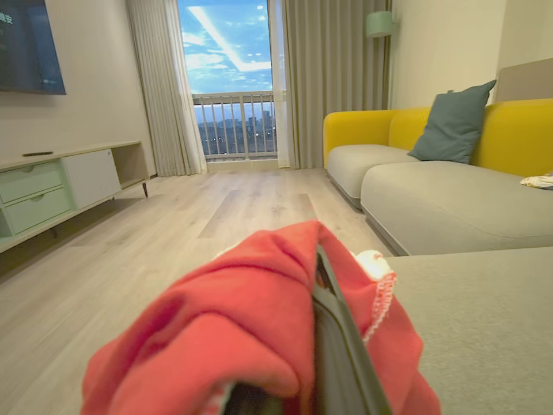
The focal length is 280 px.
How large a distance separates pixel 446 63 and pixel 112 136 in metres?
2.997

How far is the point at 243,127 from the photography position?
3.847 m

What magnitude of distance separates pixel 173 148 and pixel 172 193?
108.6 cm

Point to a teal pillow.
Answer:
(453,124)

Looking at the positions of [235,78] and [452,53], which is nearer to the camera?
[452,53]

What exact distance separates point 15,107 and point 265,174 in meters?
2.179

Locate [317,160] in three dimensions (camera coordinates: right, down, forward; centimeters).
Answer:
(53.5, -60.7, 370.8)

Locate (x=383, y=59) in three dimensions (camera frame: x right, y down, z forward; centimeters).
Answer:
(129.4, -178.6, 334.2)

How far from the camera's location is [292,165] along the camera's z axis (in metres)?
3.740

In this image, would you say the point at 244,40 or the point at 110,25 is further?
the point at 244,40

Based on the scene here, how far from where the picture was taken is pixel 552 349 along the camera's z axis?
280mm

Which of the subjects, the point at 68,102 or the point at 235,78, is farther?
the point at 235,78

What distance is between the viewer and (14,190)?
1.379 meters

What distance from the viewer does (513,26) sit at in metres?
1.588

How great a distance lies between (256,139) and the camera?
3.896 meters

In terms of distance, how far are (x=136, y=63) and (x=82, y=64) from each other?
106.6 centimetres

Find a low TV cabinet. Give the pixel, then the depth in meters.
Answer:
(30, 189), 1.468 meters

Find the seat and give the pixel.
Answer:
(536, 328)

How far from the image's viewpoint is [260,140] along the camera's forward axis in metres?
3.899

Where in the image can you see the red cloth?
(243, 328)

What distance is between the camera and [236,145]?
391.9 centimetres
